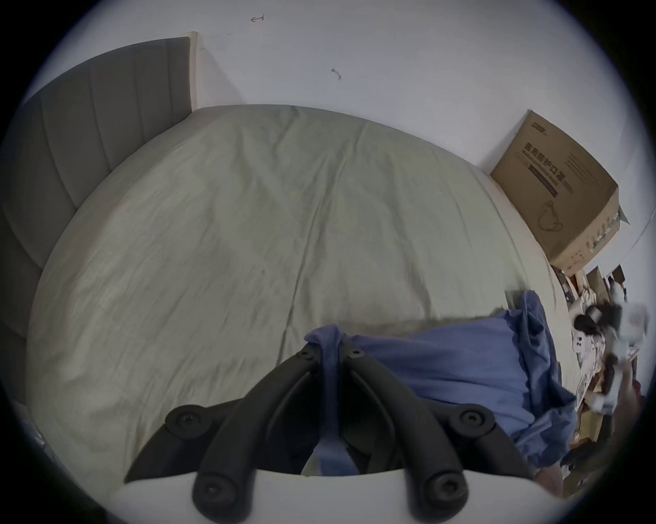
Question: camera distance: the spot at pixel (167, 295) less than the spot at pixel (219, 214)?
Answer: Yes

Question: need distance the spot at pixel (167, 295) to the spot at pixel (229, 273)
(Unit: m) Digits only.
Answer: 0.072

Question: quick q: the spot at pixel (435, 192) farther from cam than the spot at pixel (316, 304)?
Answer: Yes

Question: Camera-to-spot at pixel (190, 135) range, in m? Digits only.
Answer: 0.355

